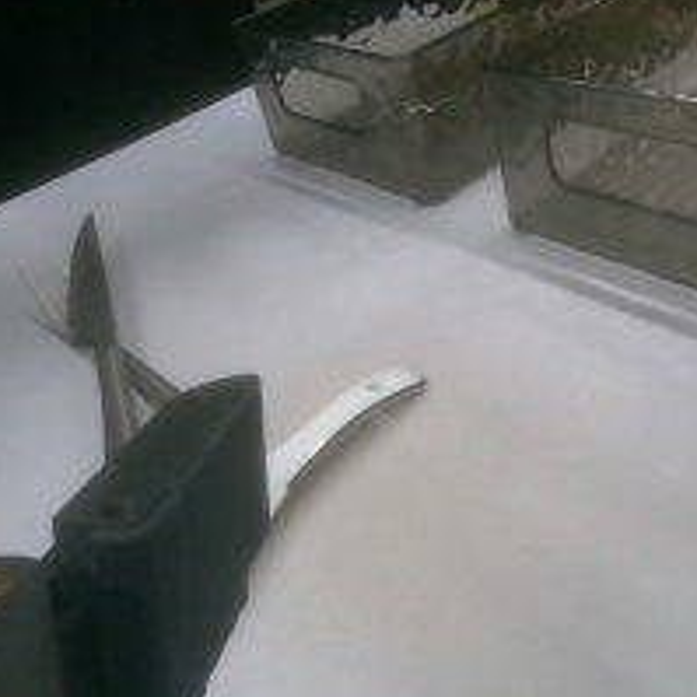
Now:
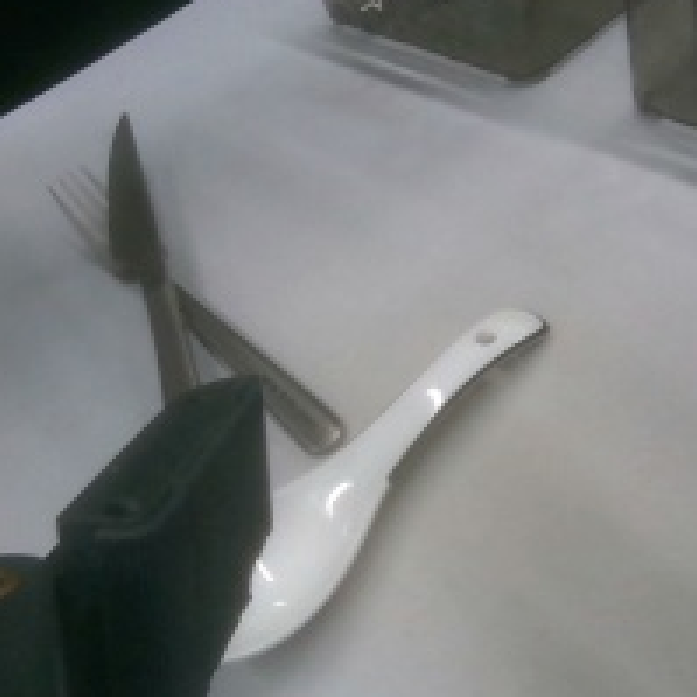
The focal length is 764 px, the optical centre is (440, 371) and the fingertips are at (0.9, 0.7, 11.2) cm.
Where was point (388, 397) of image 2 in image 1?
[291, 434]
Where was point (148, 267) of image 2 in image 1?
[100, 335]
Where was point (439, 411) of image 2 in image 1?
[329, 437]
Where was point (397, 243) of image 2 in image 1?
[312, 320]
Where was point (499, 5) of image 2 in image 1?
[407, 146]
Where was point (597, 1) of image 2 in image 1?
[482, 147]
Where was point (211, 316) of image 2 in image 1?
[153, 375]
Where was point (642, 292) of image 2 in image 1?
[502, 357]
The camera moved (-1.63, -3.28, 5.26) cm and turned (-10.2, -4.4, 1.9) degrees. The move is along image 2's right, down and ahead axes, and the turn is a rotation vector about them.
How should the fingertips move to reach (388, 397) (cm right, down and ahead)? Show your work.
In image 1: (291, 434)
Lens distortion: small
Corrected for the turn = (291, 434) rotated by (10.2, 4.4, -1.9) degrees = (351, 302)
Shift in y = 302 - 397 = -95 px
Pixels from centre = 302 - 371 = -69 px
Depth = (focal length * move down - pixels from centre * move ahead) / shift = (764 * (-3.28) - (-69) * 5.26) / (-95) = (-2505.92 - (-362.94)) / (-95) = -2142.98 / (-95) = 22.6 cm
Right of the camera = (x - centre x) * depth / focal length = (388 - 440) * 22.6 / 764 = -1.5 cm
Down from the camera = (y - centre y) * depth / focal length = (397 - 371) * 22.6 / 764 = 0.8 cm
From the fingertips = (right, down, depth) - fingertips = (-1.5, 0.8, 22.6) - (0.9, 0.7, 11.2) = (-2.4, 0.1, 11.4) cm
If I closed now, would that point be between the fingertips? no
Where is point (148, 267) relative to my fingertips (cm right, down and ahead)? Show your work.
In image 1: (100, 335)
Lens distortion: small
Corrected for the turn = (100, 335) rotated by (10.2, 4.4, -1.9) degrees = (158, 210)
Shift in y = 210 - 267 = -57 px
Pixels from centre = 210 - 371 = -161 px
Depth = (focal length * move down - pixels from centre * move ahead) / shift = (764 * (-3.28) - (-161) * 5.26) / (-57) = (-2505.92 - (-846.86)) / (-57) = -1659.06 / (-57) = 29.1 cm
Right of the camera = (x - centre x) * depth / focal length = (148 - 440) * 29.1 / 764 = -11.1 cm
Down from the camera = (y - centre y) * depth / focal length = (267 - 371) * 29.1 / 764 = -4.0 cm
From the fingertips = (right, down, depth) - fingertips = (-11.1, -4.0, 29.1) - (0.9, 0.7, 11.2) = (-12.0, -4.7, 17.9) cm
If I closed now, would that point be between the fingertips? no
